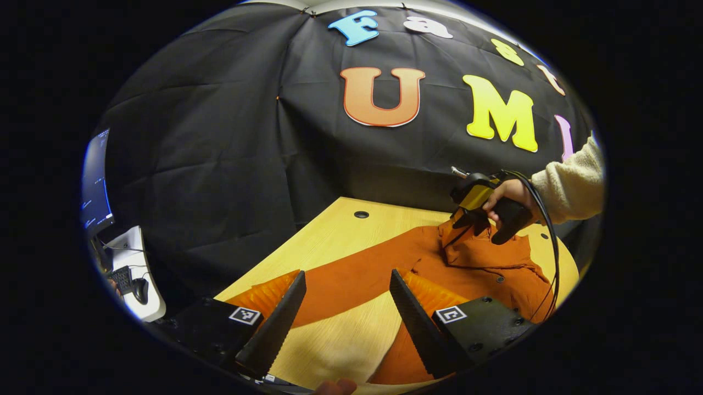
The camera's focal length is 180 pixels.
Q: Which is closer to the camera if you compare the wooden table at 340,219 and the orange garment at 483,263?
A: That's the orange garment.
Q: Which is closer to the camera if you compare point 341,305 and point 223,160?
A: That's point 341,305.
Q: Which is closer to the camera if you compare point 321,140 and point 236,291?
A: That's point 236,291.
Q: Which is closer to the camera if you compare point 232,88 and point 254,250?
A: That's point 232,88.
